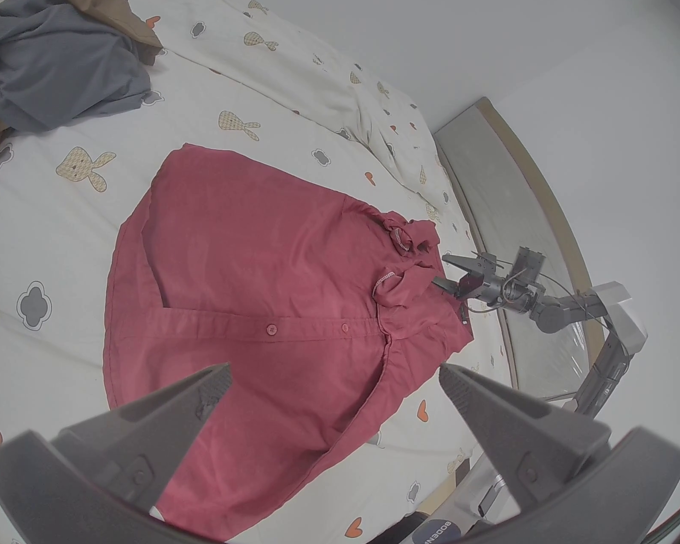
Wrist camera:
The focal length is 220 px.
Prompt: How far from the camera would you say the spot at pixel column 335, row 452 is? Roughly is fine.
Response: 212 mm

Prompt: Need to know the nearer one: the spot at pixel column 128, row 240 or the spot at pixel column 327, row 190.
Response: The spot at pixel column 128, row 240

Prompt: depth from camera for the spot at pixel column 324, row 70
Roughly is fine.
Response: 414 mm

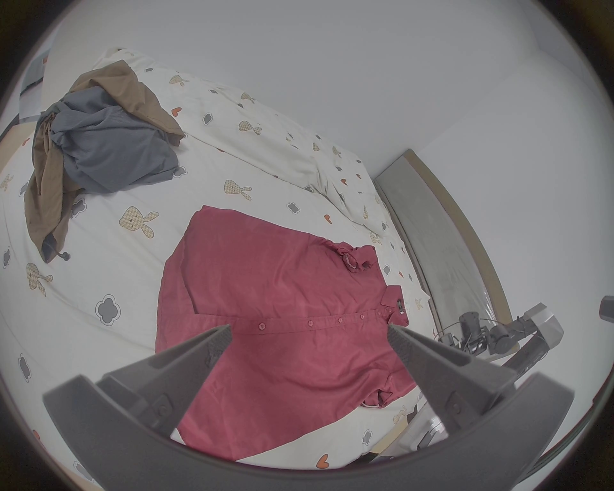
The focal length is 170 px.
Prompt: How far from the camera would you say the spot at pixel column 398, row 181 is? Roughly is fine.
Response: 1145 mm

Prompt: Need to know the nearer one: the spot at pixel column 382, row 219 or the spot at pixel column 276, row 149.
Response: The spot at pixel column 276, row 149

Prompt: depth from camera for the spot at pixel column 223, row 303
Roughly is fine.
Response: 253 mm

